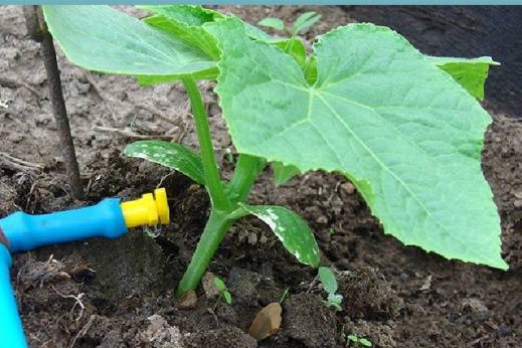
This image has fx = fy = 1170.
What's the range from the camera to the small weed sprout at (x=296, y=26) (metres)? Number only. 0.596
What's the range from the camera to the blue irrigation tube at (x=63, y=225) (metres)? Number only. 0.437
What's the range from the camera to the yellow connector at (x=147, y=209) (metres)? Number only. 0.443
What's the range from the camera to the cucumber seedling at (x=309, y=122) (metres)? Number only. 0.368
